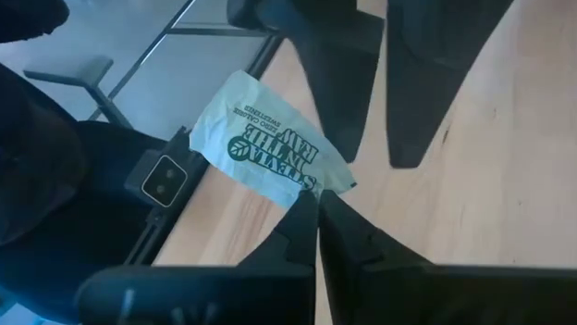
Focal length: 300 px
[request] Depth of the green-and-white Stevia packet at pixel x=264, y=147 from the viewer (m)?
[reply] 0.111 meters.
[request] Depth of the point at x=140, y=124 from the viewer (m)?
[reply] 1.623 meters.
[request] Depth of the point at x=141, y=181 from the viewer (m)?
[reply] 0.279 meters.
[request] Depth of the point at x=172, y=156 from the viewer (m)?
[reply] 0.307 meters.
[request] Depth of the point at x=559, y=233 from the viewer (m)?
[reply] 0.221 meters.
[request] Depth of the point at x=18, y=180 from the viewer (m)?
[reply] 0.577 meters.
